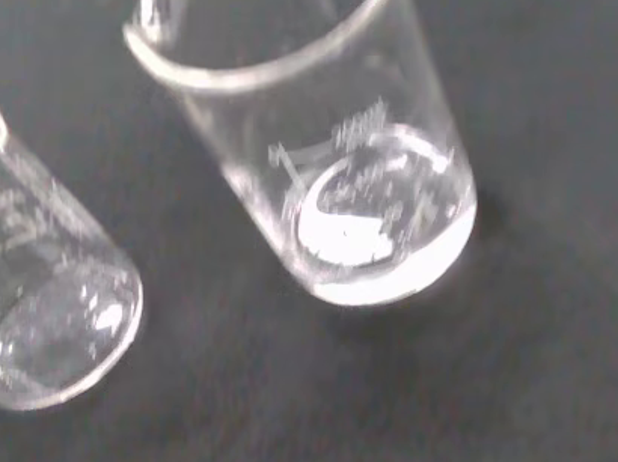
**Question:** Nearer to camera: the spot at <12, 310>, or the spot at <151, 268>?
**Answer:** The spot at <12, 310>

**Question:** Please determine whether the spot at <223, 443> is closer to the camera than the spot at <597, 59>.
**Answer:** Yes

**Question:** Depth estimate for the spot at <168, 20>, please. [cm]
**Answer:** 24.5 cm

